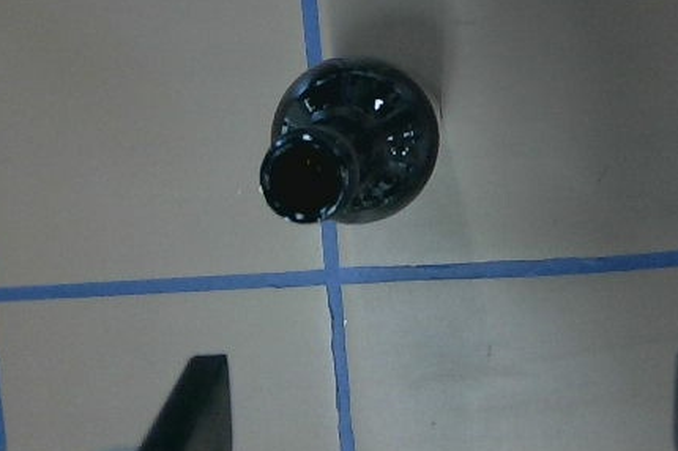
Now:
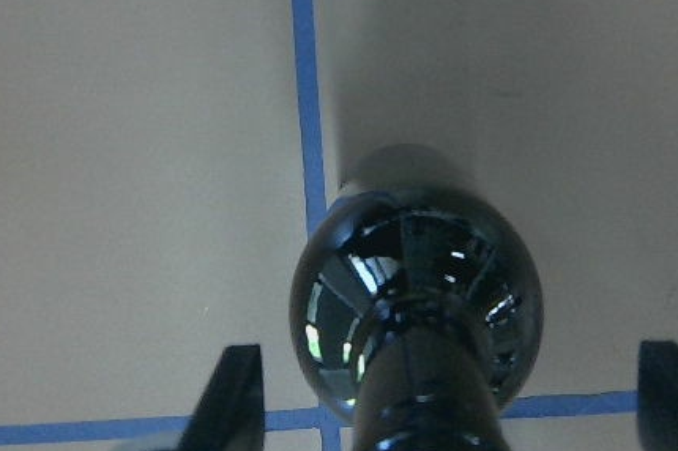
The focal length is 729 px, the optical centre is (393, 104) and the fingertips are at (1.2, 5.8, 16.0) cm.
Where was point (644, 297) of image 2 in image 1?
[578, 182]
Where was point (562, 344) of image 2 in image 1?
[513, 219]
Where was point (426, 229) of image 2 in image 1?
[360, 81]
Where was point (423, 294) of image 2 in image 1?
[348, 108]
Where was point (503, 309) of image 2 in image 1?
[406, 138]
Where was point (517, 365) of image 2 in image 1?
[412, 173]
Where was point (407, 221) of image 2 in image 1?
[348, 75]
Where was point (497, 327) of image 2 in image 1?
[400, 148]
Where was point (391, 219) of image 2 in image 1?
[337, 75]
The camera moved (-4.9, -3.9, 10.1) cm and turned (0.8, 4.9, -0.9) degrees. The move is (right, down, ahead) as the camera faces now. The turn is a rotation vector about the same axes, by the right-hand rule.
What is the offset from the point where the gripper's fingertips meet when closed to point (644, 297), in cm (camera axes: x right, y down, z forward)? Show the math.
Same point in image 1: (578, 182)
Lens distortion: small
With the camera's turn undone = (578, 182) rotated by (-0.8, -4.9, 0.9) degrees = (512, 193)
Shift in x = 512 − 644 = -132 px
Pixels from centre = 512 − 393 = 119 px
Depth = (focal length × move right − pixels from centre × move ahead) / shift = (729 × (-4.9) − 119 × 10.1) / (-132) = (-3572.1 − 1201.9) / (-132) = -4774 / (-132) = 36.2 cm
Right of the camera = (x − centre x) × depth / focal length = (644 − 393) × 36.2 / 729 = 12.5 cm
Down from the camera = (y − centre y) × depth / focal length = (297 − 104) × 36.2 / 729 = 9.6 cm
Offset = (right, down, depth) − fingertips = (12.5, 9.6, 36.2) − (1.2, 5.8, 16.0) = (11.3, 3.8, 20.2) cm
Would the fingertips close on that exact spot? no
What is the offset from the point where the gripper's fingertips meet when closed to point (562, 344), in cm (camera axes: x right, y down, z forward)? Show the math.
Same point in image 1: (513, 219)
Lens distortion: small
With the camera's turn undone = (513, 219) rotated by (-0.8, -4.9, 0.9) degrees = (448, 230)
Shift in x = 448 − 562 = -114 px
Pixels from centre = 448 − 393 = 55 px
Depth = (focal length × move right − pixels from centre × move ahead) / shift = (729 × (-4.9) − 55 × 10.1) / (-114) = (-3572.1 − 555.5) / (-114) = -4127.6 / (-114) = 36.2 cm
Right of the camera = (x − centre x) × depth / focal length = (562 − 393) × 36.2 / 729 = 8.4 cm
Down from the camera = (y − centre y) × depth / focal length = (344 − 104) × 36.2 / 729 = 11.9 cm
Offset = (right, down, depth) − fingertips = (8.4, 11.9, 36.2) − (1.2, 5.8, 16.0) = (7.2, 6.1, 20.2) cm
Would the fingertips close on that exact spot? no
